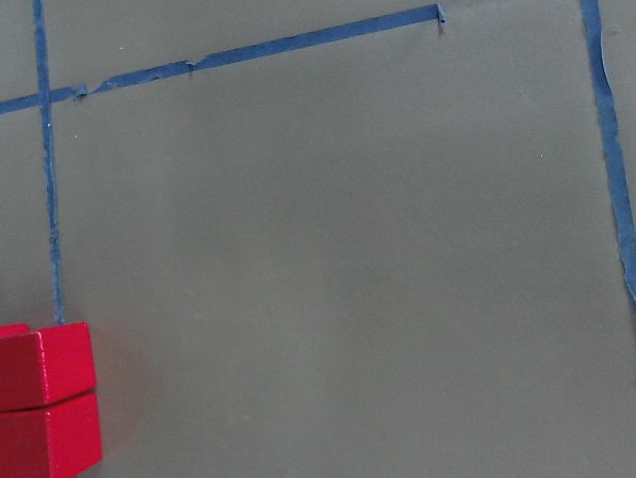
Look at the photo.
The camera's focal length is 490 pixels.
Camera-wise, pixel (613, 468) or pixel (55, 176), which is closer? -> pixel (613, 468)
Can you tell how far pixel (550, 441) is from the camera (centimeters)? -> 29.9
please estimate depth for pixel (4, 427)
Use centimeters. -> 32.6
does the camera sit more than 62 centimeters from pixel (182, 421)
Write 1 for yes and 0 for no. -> 0
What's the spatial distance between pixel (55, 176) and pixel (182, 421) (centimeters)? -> 21.3
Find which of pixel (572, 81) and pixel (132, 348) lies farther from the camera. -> pixel (132, 348)
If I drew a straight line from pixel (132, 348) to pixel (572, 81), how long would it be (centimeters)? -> 35.2
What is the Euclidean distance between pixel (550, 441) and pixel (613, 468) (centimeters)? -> 3.8
